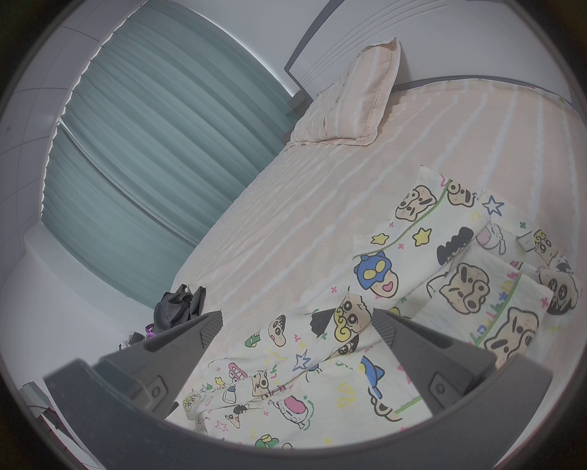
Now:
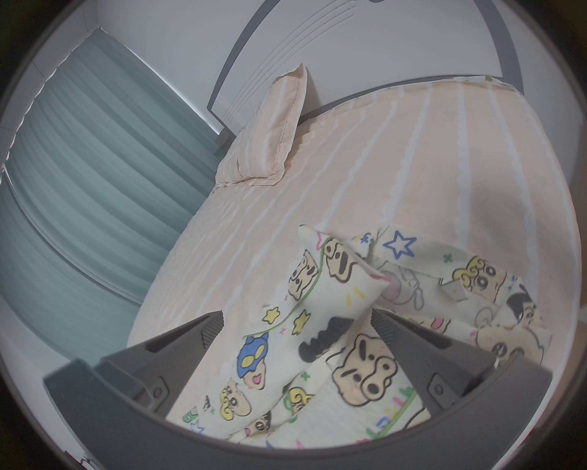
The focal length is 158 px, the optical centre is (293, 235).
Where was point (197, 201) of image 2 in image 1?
[264, 159]
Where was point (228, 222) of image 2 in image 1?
[312, 174]
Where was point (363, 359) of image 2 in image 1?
[464, 281]
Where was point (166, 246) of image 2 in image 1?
[230, 196]
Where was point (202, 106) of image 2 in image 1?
[278, 67]
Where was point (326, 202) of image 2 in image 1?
[426, 166]
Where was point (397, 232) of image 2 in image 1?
[491, 197]
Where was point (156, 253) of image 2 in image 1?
[219, 202]
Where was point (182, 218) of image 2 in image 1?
[247, 173]
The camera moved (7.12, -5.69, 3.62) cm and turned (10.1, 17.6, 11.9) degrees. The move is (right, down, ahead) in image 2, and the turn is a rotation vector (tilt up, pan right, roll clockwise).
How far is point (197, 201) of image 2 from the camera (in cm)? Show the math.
In image 1: (264, 159)
Lens distortion: too large to triangulate
Depth ≈ 129.8 cm
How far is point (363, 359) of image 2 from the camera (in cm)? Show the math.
In image 1: (464, 281)
Lens distortion: too large to triangulate
Depth ≈ 8.7 cm
